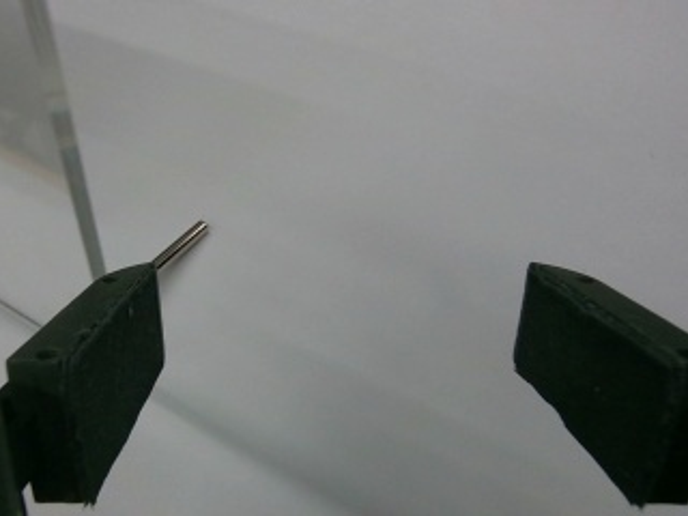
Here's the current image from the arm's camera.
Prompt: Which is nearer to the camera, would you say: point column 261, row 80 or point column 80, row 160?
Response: point column 80, row 160

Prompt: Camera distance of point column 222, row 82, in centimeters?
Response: 25.7 centimetres

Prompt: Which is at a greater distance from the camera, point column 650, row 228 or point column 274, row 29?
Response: point column 274, row 29

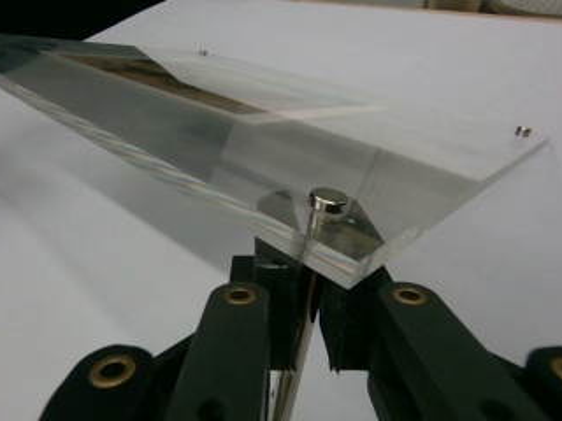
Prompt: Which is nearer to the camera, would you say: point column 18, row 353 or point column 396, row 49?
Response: point column 18, row 353

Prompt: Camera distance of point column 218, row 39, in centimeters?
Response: 45.1 centimetres

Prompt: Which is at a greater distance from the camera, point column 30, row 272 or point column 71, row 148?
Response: point column 71, row 148

